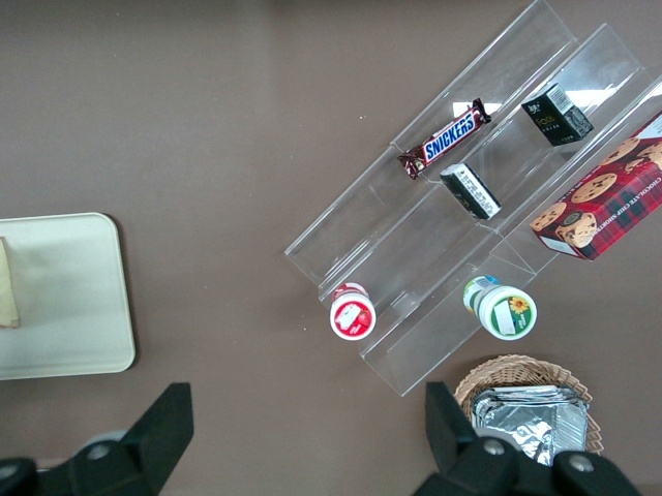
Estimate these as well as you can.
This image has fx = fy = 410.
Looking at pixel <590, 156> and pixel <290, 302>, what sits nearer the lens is pixel <590, 156>.
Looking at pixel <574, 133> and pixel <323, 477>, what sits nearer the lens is pixel <574, 133>.
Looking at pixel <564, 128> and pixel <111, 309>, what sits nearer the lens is pixel <564, 128>.
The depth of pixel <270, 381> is 66cm.
